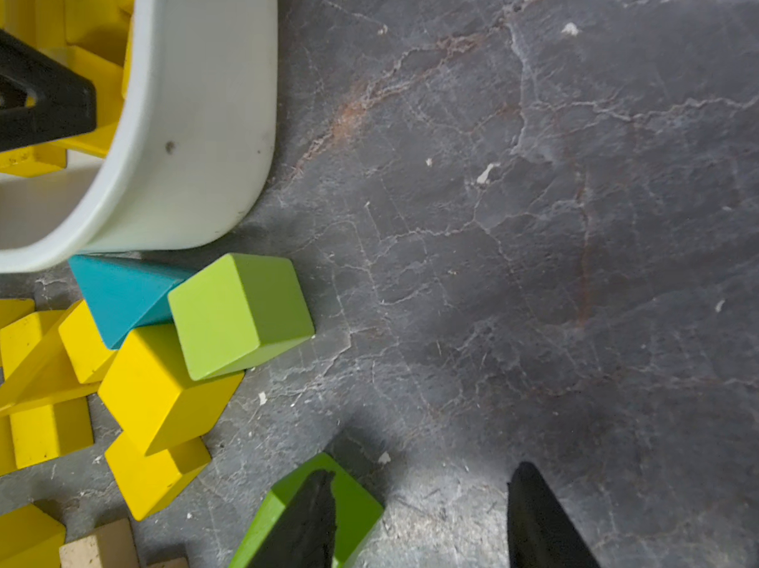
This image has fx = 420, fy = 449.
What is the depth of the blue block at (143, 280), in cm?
15.5
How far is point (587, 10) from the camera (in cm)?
12.7
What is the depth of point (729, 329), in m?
0.112
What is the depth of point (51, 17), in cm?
17.0
